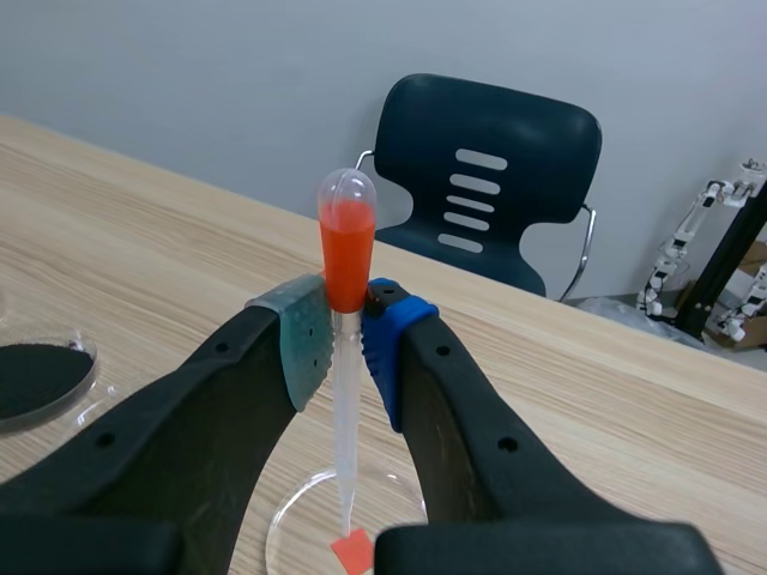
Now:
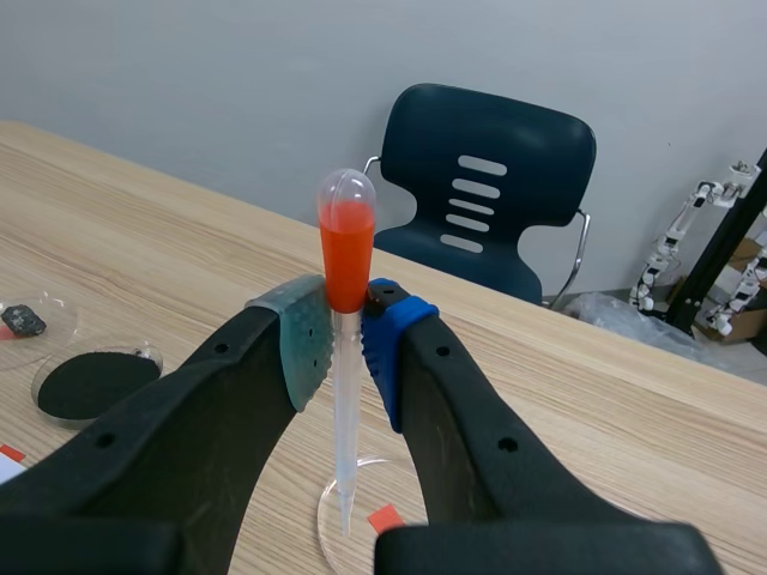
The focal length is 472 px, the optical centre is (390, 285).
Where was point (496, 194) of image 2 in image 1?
[496, 190]
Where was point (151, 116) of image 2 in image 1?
[132, 108]
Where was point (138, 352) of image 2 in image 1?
[71, 344]
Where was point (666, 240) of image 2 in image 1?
[674, 242]
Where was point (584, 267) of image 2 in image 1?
[589, 268]
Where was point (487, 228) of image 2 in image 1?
[487, 226]
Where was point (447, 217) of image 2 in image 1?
[445, 215]
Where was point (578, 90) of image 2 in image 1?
[581, 83]
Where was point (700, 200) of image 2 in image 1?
[709, 200]
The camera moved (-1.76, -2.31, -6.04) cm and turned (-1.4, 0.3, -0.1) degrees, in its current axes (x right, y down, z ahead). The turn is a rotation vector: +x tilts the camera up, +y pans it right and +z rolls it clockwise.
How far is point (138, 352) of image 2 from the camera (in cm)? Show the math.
Match in image 1: (71, 344)
Lens distortion: small
Without the rotation = (71, 344) rotated by (1.4, -0.3, 0.1) degrees = (68, 332)
Disparity in x = 68 − 138 = -70 px
Pixels from centre = 68 − 390 = -322 px
Depth = (focal length × move right − pixels from centre × move ahead) / disparity = (472 × (-1.76) − (-322) × (-6.04)) / (-70) = (-830.72 − 1944.88) / (-70) = -2775.6 / (-70) = 39.7 cm
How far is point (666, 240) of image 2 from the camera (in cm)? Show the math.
Match in image 1: (674, 242)
Lens distortion: small
Without the rotation = (674, 242) rotated by (1.4, -0.3, 0.1) degrees = (671, 231)
Disparity in y = 231 − 240 = -9 px, too small to triangulate
Depth ≈ 152.4 cm
